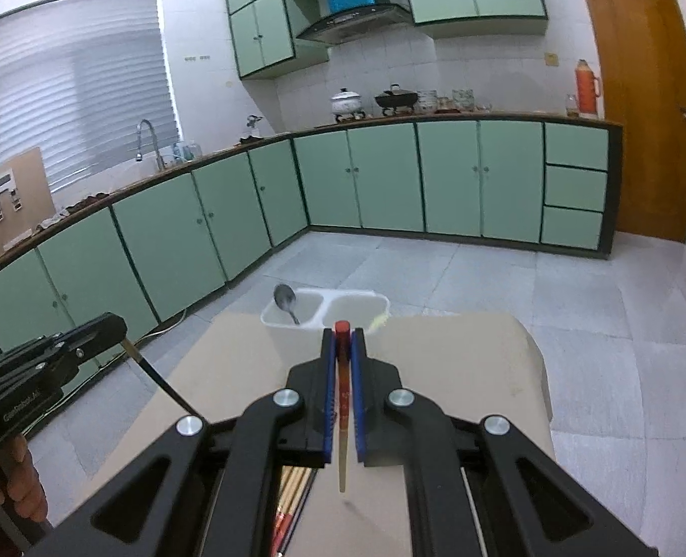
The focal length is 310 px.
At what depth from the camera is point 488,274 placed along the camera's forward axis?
1.453 metres

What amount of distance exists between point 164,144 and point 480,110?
2030 millimetres

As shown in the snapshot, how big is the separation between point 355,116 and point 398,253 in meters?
1.025

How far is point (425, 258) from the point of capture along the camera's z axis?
1.714m

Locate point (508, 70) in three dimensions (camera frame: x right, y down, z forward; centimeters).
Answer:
(108.8, -134.2, 145.9)

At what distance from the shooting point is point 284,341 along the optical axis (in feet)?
1.212

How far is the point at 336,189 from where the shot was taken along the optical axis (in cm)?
208.0

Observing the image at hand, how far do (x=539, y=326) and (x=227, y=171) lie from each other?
1780 mm

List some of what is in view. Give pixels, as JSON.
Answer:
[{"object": "red-ended chopstick", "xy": [342, 417]}]

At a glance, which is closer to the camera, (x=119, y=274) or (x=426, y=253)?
(x=119, y=274)

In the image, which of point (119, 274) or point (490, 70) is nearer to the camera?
point (119, 274)

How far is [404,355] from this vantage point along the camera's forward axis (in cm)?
44.0

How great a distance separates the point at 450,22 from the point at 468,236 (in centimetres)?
129.3

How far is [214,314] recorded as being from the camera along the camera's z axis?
5.144ft

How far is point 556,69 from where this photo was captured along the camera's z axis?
1268 mm

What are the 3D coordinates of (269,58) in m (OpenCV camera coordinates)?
(-0.560, -1.648, 1.851)

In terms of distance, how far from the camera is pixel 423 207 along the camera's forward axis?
180.9 centimetres

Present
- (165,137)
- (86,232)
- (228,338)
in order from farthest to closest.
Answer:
(165,137), (86,232), (228,338)
